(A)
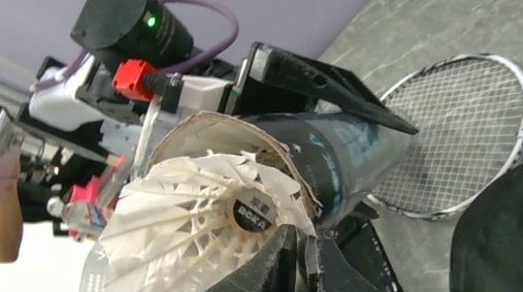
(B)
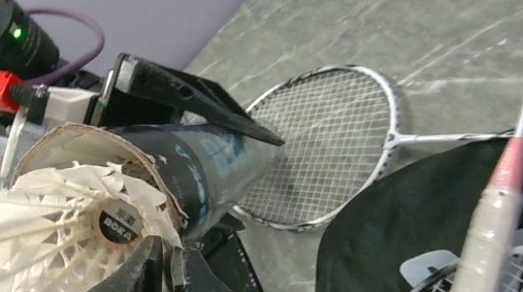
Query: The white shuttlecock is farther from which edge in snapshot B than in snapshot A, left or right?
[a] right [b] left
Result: [a] right
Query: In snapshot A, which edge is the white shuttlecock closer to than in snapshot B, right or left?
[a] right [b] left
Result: [a] right
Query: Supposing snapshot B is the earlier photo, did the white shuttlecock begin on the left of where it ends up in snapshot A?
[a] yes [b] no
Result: [a] yes
